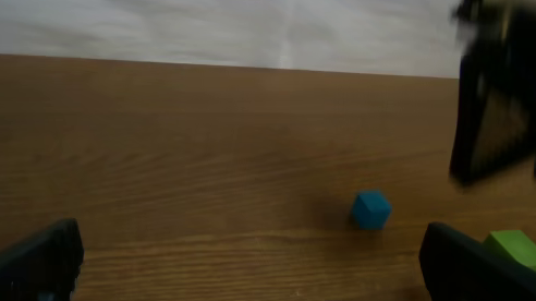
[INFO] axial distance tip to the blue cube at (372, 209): 21 cm
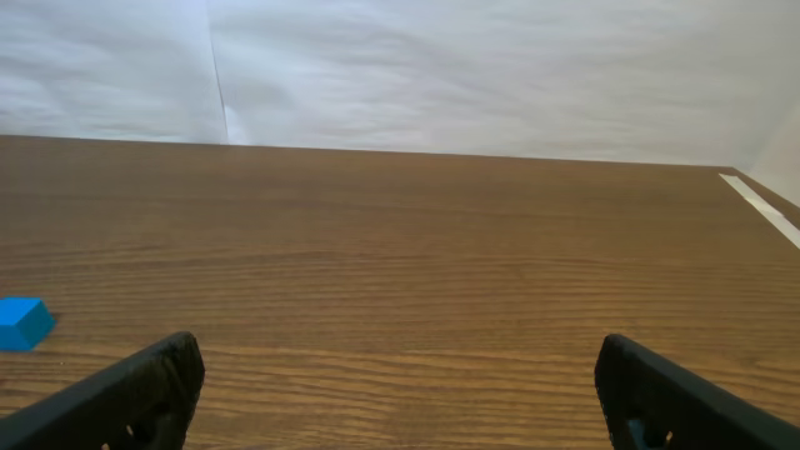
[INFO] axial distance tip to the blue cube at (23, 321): 14 cm
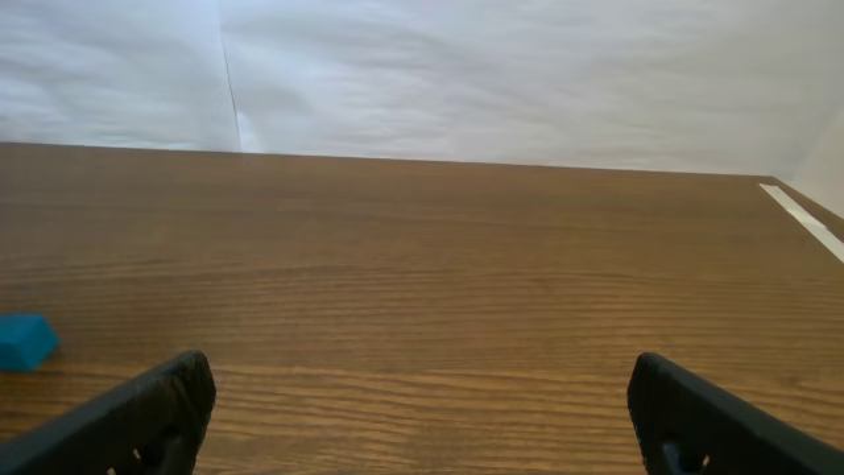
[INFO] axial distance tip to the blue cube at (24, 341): 14 cm
